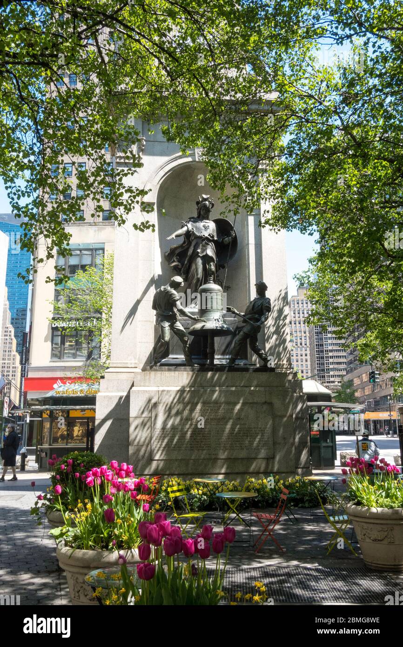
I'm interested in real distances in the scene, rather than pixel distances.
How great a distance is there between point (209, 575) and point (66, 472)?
272 cm

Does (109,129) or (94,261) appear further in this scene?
(94,261)

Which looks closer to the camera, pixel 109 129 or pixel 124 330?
pixel 109 129

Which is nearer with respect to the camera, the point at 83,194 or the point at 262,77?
the point at 83,194

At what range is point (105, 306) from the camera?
3600 centimetres

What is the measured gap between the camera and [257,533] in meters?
9.48

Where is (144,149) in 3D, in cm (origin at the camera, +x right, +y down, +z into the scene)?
(-179, -542, 1652)

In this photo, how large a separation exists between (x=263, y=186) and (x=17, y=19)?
352 inches

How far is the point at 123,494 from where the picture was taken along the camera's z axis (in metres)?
5.94

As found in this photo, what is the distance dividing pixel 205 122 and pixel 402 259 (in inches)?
240

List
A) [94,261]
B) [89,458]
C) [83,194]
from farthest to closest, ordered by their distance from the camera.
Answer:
[94,261], [83,194], [89,458]

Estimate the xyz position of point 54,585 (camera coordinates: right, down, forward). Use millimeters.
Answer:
(-1771, 3148, 6371)

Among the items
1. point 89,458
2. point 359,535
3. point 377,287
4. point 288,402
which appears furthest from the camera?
point 377,287

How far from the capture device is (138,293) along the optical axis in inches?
615

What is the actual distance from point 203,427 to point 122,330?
4112 mm

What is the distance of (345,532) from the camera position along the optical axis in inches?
376

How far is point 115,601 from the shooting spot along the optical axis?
3342mm

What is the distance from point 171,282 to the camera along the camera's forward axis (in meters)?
13.6

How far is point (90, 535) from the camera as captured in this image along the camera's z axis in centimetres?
500

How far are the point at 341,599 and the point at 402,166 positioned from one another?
32.1 feet

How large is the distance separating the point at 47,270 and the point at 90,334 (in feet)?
28.2

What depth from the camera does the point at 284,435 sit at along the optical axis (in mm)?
13094
